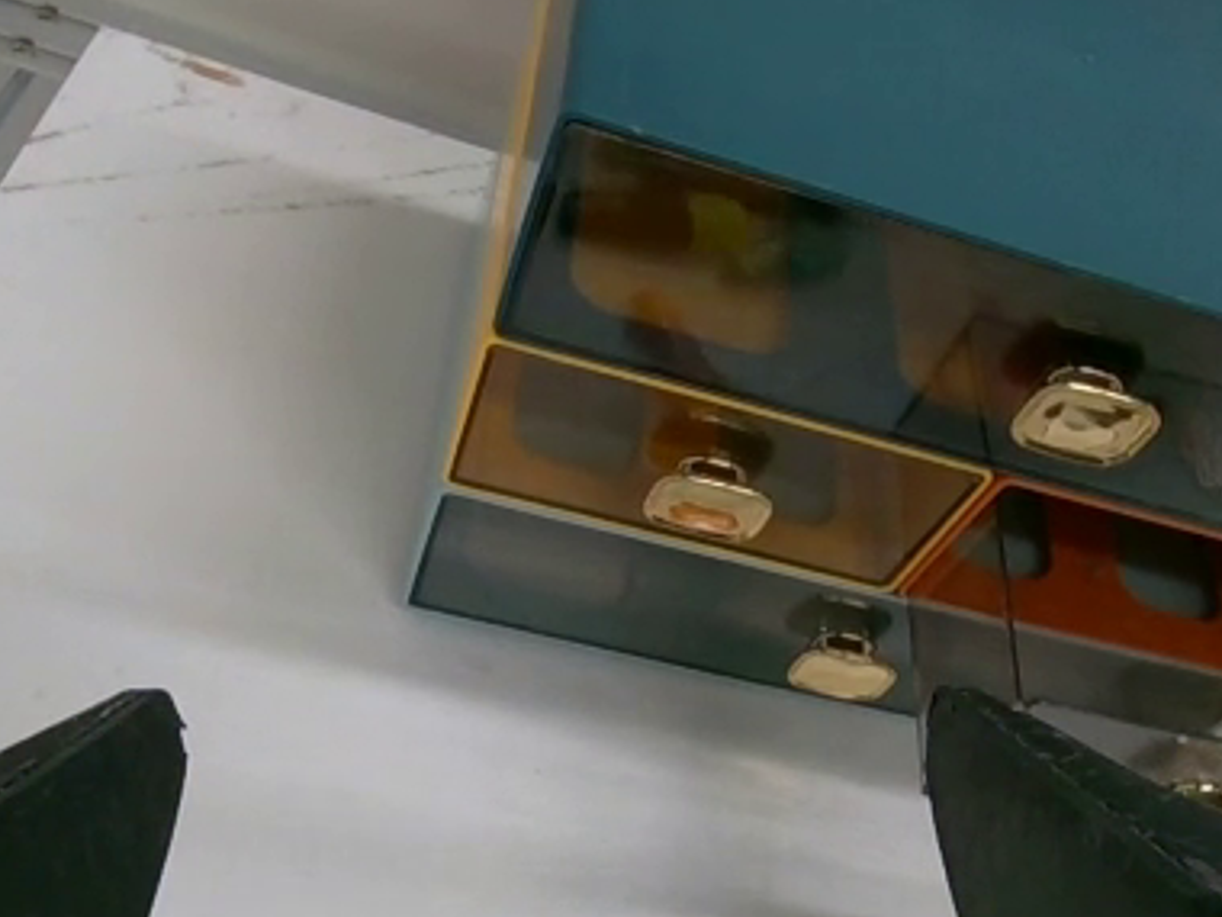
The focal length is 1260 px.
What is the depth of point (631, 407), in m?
0.377
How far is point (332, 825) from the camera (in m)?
0.429
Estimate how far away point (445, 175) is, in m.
0.622
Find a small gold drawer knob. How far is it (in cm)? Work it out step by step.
Pixel: (1082, 416)
Edges: (1028, 400), (1155, 434)
Size in the image = √((1155 − 1028)² + (434 − 400)²) = 131 px
Physical size ≈ 3.8 cm
Distance from the camera = focal length × physical size / size in the image = 1260 × 3.8 / 131 = 36.5 cm
